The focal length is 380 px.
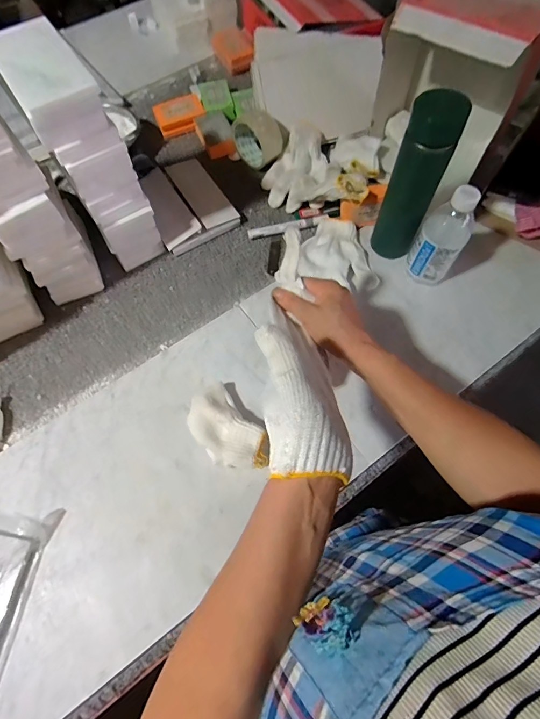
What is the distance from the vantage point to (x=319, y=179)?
27.79 inches

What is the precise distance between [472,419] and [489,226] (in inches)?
19.13

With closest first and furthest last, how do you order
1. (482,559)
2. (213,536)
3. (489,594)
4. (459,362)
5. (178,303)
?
1. (489,594)
2. (482,559)
3. (213,536)
4. (459,362)
5. (178,303)

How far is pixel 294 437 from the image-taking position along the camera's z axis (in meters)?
0.28

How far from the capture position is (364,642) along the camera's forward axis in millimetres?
189

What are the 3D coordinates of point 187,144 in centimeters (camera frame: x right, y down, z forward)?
(-16.8, -43.9, 78.1)

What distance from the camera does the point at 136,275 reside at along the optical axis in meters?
0.65

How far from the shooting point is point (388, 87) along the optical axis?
654mm

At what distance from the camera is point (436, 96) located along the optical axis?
1.432 feet

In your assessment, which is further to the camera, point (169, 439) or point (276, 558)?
point (169, 439)

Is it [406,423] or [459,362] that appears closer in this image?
[406,423]

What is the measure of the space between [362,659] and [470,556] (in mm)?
83

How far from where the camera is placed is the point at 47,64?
1.344 feet

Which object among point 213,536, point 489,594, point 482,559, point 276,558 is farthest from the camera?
point 213,536

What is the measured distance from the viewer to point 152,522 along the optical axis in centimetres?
47.2

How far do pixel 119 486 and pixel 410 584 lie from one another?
38.2 cm

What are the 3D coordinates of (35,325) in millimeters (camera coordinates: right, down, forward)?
(-368, -53, 600)

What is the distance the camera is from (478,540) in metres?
0.22

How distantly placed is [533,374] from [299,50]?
54.14 inches

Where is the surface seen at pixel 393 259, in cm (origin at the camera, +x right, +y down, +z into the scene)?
(20.5, -16.5, 63.5)

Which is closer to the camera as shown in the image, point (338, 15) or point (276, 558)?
point (276, 558)

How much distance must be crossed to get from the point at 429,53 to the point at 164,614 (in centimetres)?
92.7

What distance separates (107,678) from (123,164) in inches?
23.73
